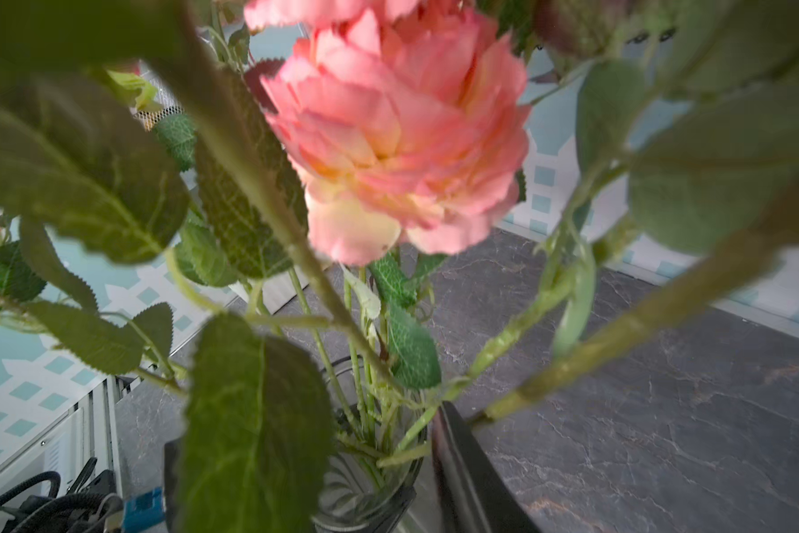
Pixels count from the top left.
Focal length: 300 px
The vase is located 3.0cm from the end effector's fingertips.
